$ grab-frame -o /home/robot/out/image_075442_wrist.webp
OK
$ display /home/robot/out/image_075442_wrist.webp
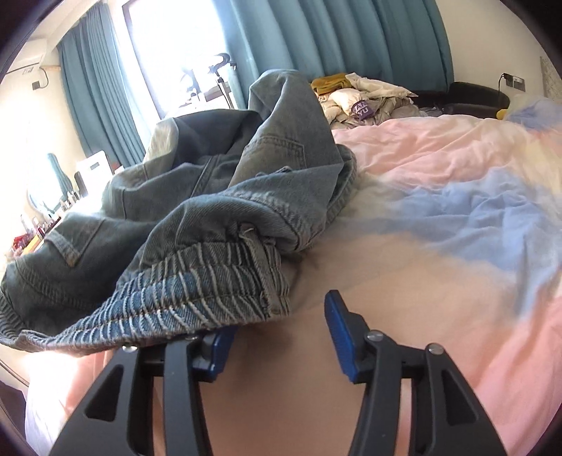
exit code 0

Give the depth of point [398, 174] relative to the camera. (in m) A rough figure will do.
Somewhere near 0.28 meters.
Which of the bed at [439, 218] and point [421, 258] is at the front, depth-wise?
That would be point [421, 258].
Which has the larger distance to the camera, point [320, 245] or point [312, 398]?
Point [320, 245] is the more distant one.
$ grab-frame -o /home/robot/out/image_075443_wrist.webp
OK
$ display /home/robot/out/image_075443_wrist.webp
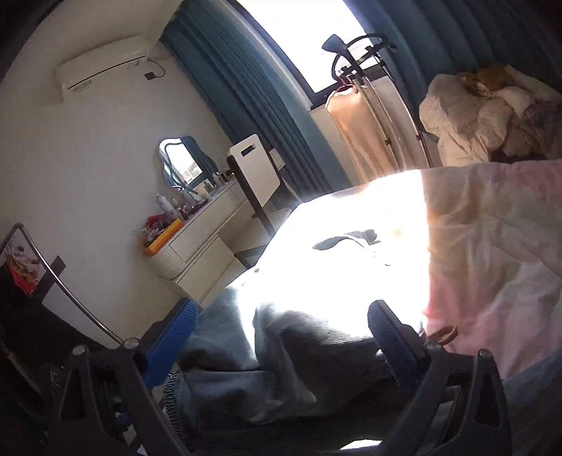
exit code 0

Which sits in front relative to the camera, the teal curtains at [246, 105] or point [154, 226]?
Point [154, 226] is closer to the camera.
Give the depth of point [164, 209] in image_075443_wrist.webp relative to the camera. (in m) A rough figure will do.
About 1.07 meters from the camera.
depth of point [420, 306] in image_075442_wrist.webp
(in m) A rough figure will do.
Close to 0.13 meters.
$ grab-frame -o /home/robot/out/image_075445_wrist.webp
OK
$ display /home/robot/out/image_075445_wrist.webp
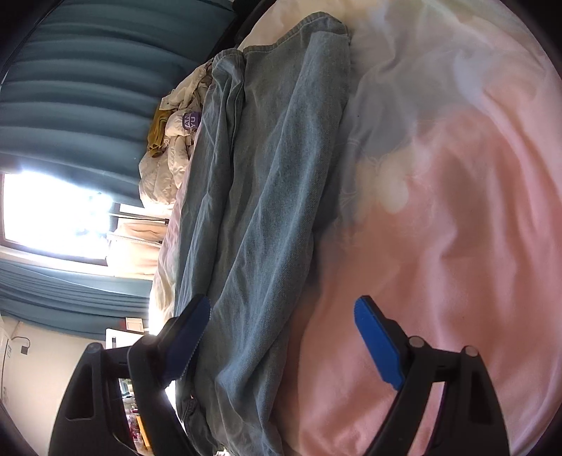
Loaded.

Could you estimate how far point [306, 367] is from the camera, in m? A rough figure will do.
I'd estimate 0.16 meters.
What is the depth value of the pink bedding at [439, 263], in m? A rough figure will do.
It's roughly 0.11 meters from the lens.
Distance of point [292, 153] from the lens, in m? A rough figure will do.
Around 0.19 meters.
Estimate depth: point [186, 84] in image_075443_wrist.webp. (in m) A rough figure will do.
Roughly 1.38 meters.
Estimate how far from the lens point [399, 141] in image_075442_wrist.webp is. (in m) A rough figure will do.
0.35 meters from the camera.
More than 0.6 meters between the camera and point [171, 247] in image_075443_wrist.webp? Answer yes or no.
Yes
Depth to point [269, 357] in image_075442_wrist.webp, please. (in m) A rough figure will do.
Point [269, 357] in image_075442_wrist.webp sits about 0.14 meters away.
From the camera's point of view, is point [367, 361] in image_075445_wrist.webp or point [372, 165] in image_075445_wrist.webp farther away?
Point [372, 165] in image_075445_wrist.webp is the farther one.
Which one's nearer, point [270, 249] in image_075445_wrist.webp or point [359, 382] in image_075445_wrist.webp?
Point [359, 382] in image_075445_wrist.webp is closer to the camera.
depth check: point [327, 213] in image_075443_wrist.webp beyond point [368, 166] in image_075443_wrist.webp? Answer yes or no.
No
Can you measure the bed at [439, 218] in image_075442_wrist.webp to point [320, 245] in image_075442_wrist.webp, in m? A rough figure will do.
0.15 meters or so.
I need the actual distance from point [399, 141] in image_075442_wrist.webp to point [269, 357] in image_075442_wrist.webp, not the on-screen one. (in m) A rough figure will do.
Straight line: 0.43 meters.
